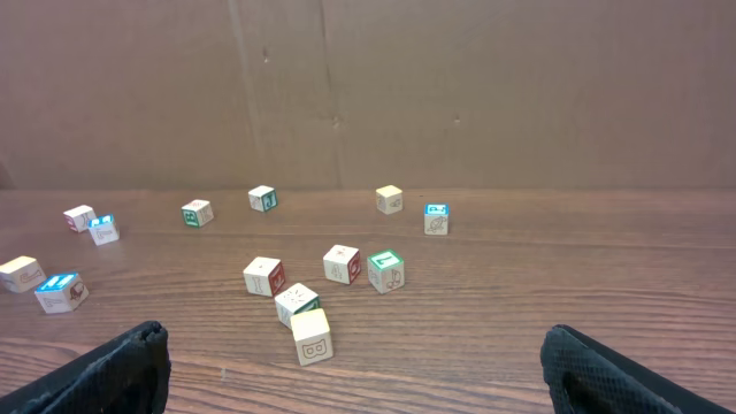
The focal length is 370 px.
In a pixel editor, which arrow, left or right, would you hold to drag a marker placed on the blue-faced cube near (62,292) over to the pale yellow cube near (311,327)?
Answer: Right
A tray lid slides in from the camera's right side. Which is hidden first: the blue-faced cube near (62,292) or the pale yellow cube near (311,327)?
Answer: The pale yellow cube
